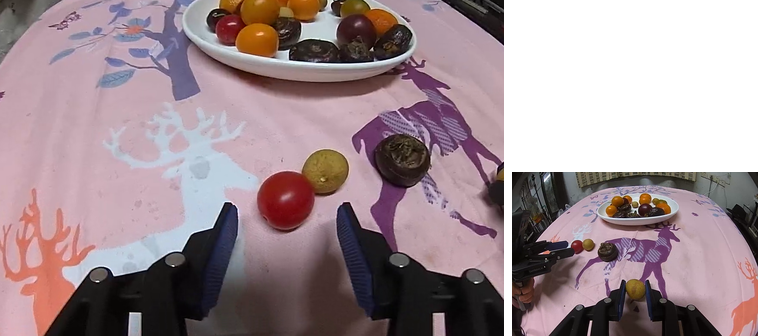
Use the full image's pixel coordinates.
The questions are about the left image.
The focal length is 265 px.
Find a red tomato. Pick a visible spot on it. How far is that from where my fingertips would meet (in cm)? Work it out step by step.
Where the fingertips would meet: pixel (285, 213), depth ≈ 13.1 cm
Red tomato: pixel (285, 199), depth ≈ 12.9 cm
Forward = object depth − fingertip depth = 12.9 − 13.1 = -0.2 cm
Right of the fingertips ≈ 0.0 cm
Down from the fingertips ≈ -0.8 cm
Straight-line distance = √(forward² + right² + down²) = √((-0.2)² + 0.0² + (-0.8)²) = 0.8 cm
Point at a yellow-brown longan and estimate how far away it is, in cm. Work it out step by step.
Location: (325, 171)
Edges: (314, 151), (338, 188)
Apparent span = √((338 − 314)² + (188 − 151)²) = 44 px
Physical span ≈ 2.6 cm
Distance from the camera = focal length × physical span / apparent span = 265 × 2.6 / 44 = 15.7 cm
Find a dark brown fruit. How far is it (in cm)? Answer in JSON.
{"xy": [402, 160], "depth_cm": 15.7}
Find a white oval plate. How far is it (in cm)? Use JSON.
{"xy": [221, 51], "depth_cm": 19.1}
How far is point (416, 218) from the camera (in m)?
0.150
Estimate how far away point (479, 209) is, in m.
0.154
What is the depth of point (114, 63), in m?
0.232
